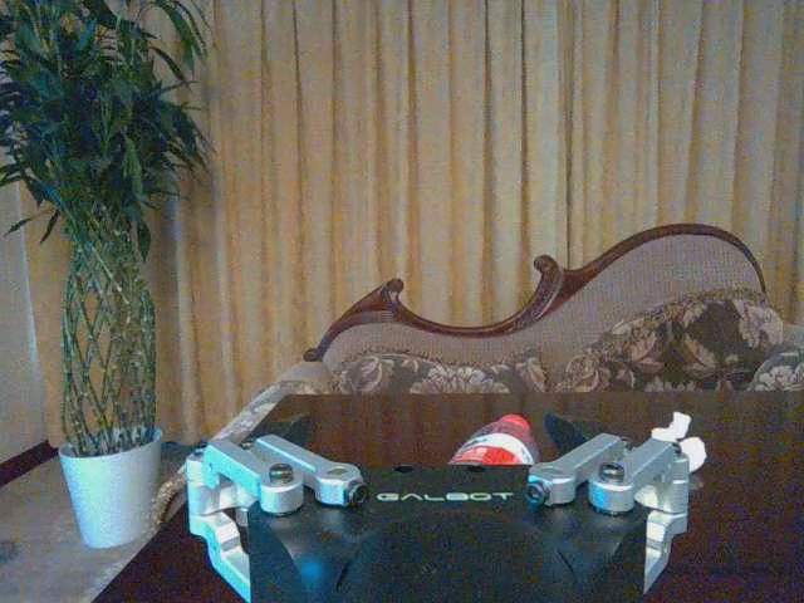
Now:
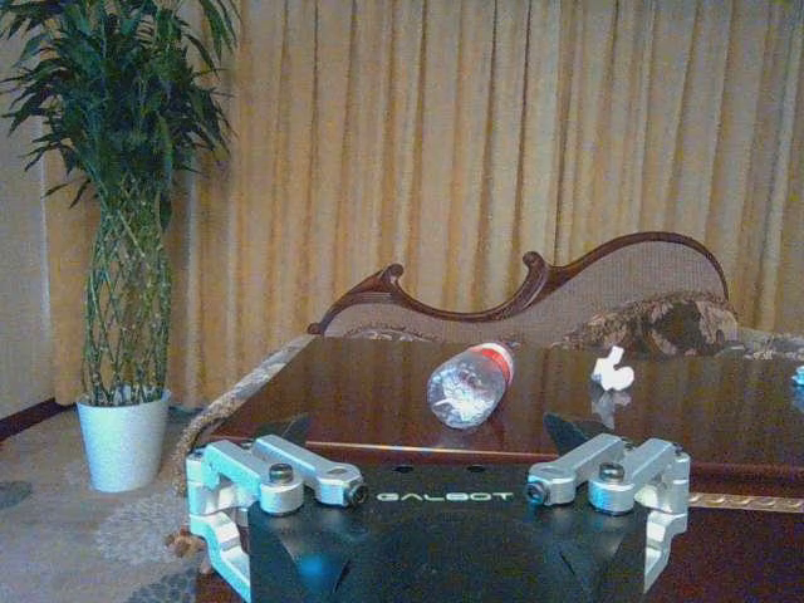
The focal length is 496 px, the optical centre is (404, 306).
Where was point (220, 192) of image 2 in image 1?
[207, 213]
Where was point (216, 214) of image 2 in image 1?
[203, 236]
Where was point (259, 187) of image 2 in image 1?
[246, 205]
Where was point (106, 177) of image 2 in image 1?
[73, 207]
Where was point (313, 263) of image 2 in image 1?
[309, 281]
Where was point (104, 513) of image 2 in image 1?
[95, 573]
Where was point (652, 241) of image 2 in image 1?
[676, 235]
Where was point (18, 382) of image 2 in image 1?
[5, 429]
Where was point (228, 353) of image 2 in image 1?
[225, 383]
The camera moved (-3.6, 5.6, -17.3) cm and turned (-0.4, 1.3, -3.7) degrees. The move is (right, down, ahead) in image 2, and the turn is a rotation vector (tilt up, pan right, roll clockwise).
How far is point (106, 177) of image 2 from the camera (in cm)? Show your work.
In image 1: (73, 207)
Lens distortion: small
With the camera's turn undone = (73, 207) rotated by (0.4, -1.3, 3.7) degrees = (63, 180)
Parallax in x = 63 - 106 = -43 px
Pixels from centre = 63 - 404 = -341 px
Depth = (focal length * move right - pixels from centre * move ahead) / parallax = (496 * (-3.6) - (-341) * (-17.3)) / (-43) = (-1785.6 - 5899.3) / (-43) = -7684.9 / (-43) = 178.7 cm
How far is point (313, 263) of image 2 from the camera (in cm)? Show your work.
In image 1: (309, 281)
Lens distortion: small
With the camera's turn undone = (309, 281) rotated by (0.4, -1.3, 3.7) degrees = (299, 271)
Parallax in x = 299 - 313 = -14 px
Pixels from centre = 299 - 404 = -105 px
Depth = (focal length * move right - pixels from centre * move ahead) / parallax = (496 * (-3.6) - (-105) * (-17.3)) / (-14) = (-1785.6 - 1816.5) / (-14) = -3602.1 / (-14) = 257.3 cm
